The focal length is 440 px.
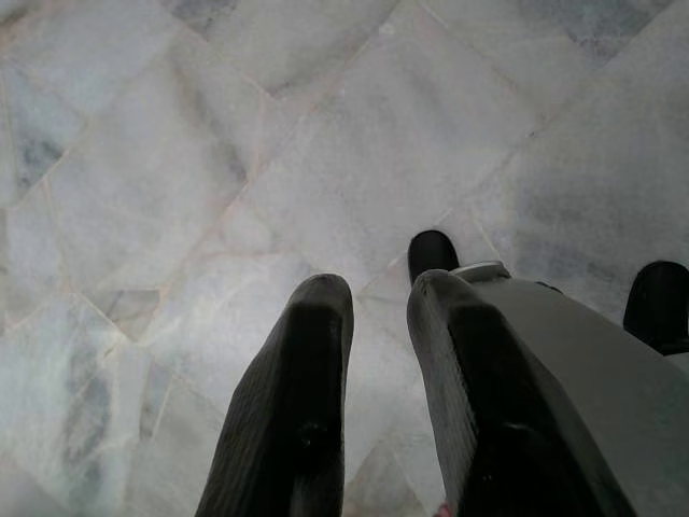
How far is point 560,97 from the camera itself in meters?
0.623

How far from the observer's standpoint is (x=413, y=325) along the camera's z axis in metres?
0.104

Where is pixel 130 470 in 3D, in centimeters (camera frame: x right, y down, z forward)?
(-38.0, 37.2, 76.1)

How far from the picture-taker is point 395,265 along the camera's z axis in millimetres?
668

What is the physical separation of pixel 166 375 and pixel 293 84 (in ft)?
1.726

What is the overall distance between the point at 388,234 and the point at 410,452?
13.40 inches

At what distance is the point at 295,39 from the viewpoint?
0.683 m

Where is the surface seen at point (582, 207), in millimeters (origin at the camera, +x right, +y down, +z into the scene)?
(337, -73, 622)

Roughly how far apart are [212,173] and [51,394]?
0.501 metres

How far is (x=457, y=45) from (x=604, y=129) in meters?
0.243

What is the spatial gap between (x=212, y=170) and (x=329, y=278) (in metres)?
0.665

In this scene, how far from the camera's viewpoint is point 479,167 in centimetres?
64.3

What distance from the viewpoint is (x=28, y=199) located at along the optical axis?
0.781 meters

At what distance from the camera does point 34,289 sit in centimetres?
78.4

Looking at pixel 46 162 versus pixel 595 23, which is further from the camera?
pixel 46 162

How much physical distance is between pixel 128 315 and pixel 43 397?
0.234 meters

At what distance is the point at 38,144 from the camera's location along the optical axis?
2.538 ft

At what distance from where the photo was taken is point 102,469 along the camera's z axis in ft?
2.527

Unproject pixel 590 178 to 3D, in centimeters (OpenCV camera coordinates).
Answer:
(34.7, -11.4, 62.0)

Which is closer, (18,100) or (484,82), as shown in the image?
(484,82)
